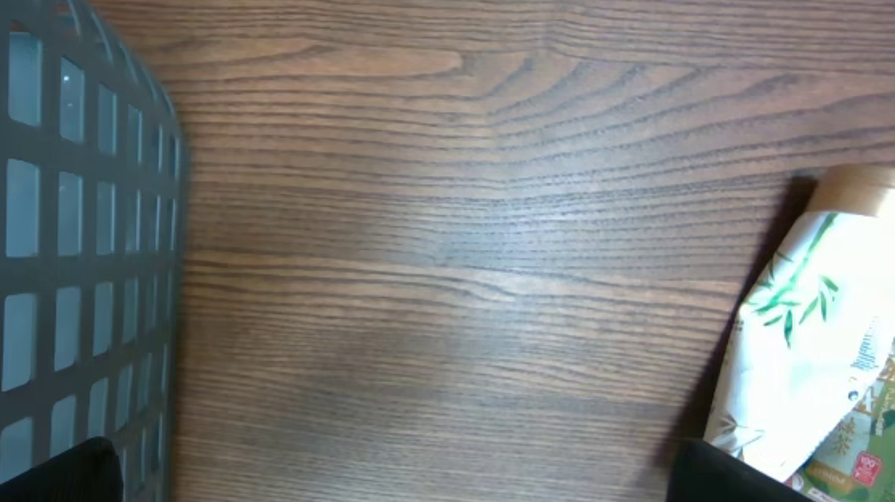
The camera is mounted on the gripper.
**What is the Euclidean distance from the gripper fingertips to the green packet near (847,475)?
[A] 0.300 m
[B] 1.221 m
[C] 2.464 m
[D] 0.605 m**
A

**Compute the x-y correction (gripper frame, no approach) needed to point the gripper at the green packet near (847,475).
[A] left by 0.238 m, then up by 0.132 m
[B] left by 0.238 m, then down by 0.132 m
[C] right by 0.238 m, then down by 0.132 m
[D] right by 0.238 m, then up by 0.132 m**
C

